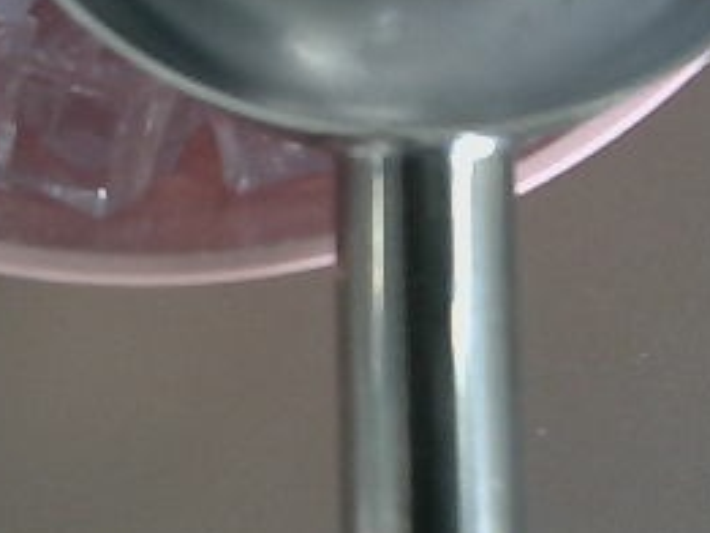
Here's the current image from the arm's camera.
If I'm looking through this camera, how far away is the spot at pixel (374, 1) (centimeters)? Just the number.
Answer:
12.6
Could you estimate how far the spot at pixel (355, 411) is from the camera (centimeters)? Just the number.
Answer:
11.1
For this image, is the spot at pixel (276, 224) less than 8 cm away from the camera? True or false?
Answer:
false
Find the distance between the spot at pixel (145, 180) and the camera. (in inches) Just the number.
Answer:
7.3
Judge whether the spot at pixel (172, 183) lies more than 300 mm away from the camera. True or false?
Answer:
false
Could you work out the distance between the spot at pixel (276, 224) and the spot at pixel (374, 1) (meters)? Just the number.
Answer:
0.045
